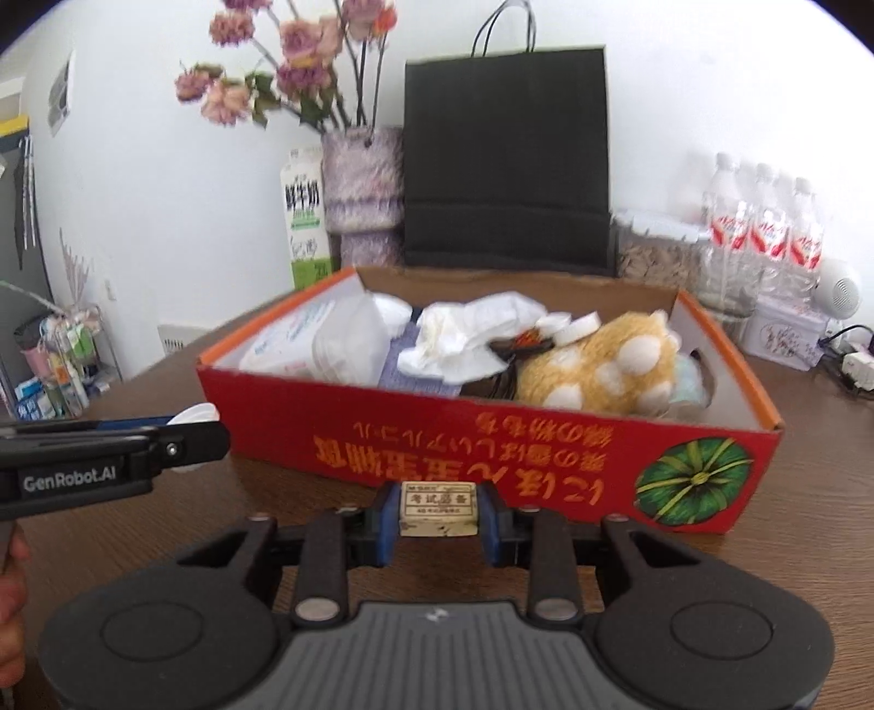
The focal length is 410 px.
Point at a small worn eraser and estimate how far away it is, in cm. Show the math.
Location: (439, 514)
Edge pixels: (438, 481), (438, 537)
Apparent size = 537 − 481 = 56 px
Physical size ≈ 1.8 cm
Depth = focal length × physical size / apparent size = 410 × 1.8 / 56 = 13.2 cm
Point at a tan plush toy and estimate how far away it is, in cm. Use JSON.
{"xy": [595, 371], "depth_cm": 21.2}
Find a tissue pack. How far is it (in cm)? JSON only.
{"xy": [311, 343], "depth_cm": 20.5}
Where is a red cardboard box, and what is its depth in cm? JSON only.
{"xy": [414, 431], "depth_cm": 19.1}
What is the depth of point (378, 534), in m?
0.092
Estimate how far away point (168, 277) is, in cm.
94.0
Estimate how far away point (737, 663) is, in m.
0.035
